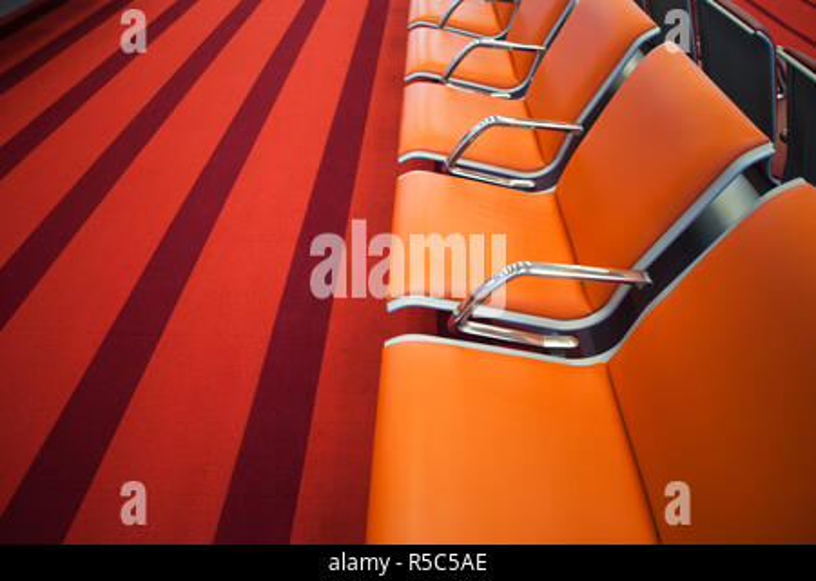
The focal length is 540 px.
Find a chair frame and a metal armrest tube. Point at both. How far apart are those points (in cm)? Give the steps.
Chair frame: at (584, 275), depth ~ 85.0 cm
Metal armrest tube: at (539, 271), depth ~ 85.0 cm
Gap in the image plane ~ 7.1 cm
Depth gap = 85.0 - 85.0 = 0.0 cm
Total distance = sqrt(gap in the image plane**2 + depth gap**2) = sqrt(7.1**2 + 0.0**2) = 7.1 cm
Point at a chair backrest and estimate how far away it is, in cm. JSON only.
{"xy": [650, 162], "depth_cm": 87.3}
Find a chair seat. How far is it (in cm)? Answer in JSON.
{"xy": [499, 452], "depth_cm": 75.4}
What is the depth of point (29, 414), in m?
1.122
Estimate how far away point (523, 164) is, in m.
1.286
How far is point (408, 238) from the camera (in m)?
1.034
